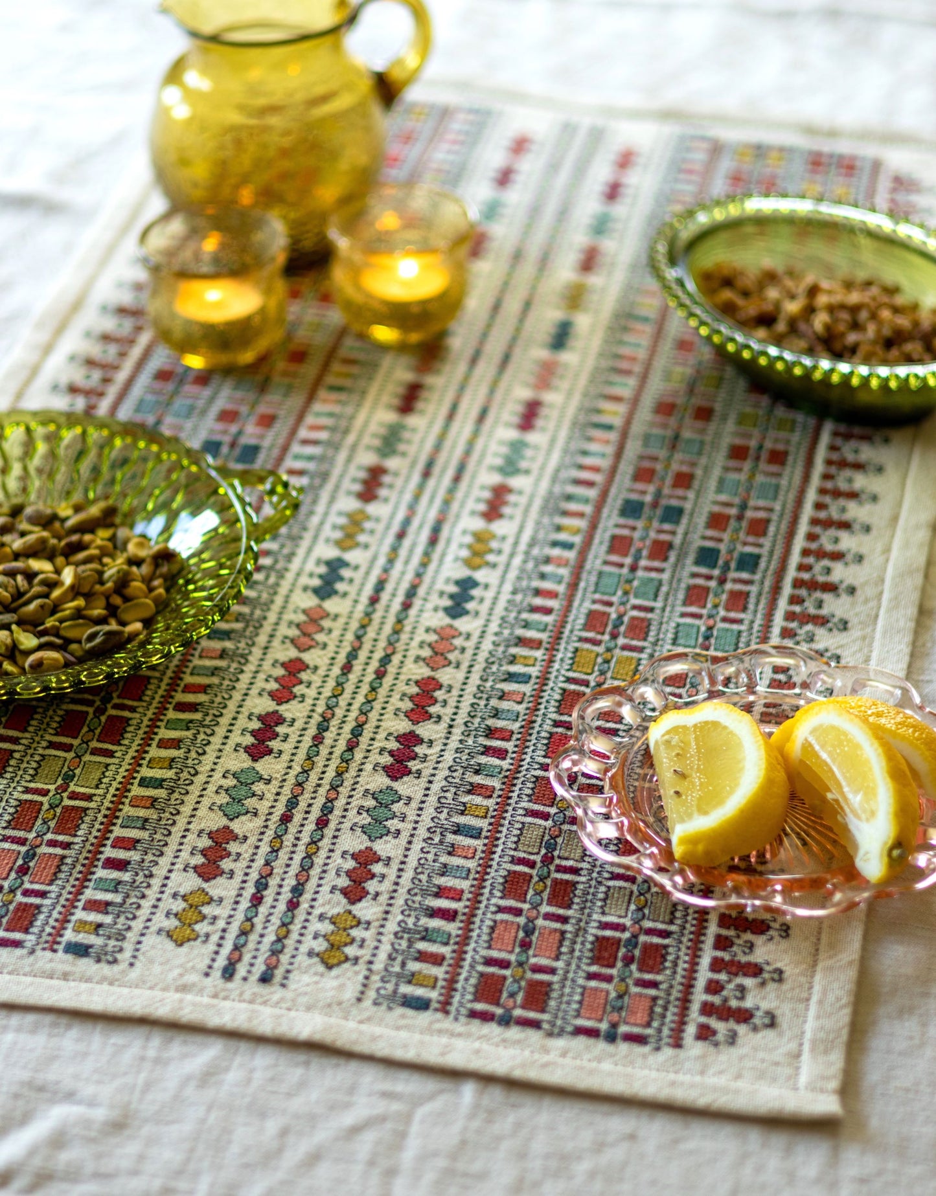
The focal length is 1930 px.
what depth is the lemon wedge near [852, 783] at 67.3 cm.
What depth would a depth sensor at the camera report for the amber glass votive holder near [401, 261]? 87.6 cm.
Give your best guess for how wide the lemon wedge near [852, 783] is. 3.6 cm.
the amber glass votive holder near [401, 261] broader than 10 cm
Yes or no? No.
